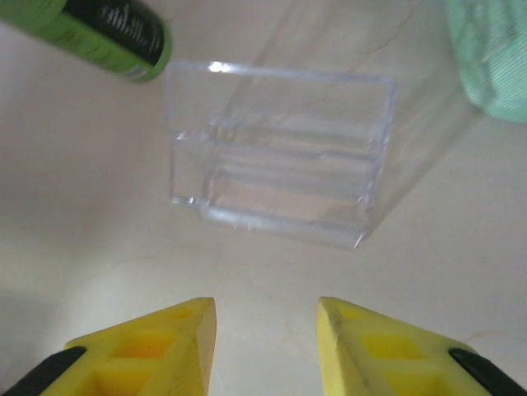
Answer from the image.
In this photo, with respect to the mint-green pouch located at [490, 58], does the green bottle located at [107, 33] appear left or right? left
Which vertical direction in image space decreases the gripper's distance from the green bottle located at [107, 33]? up
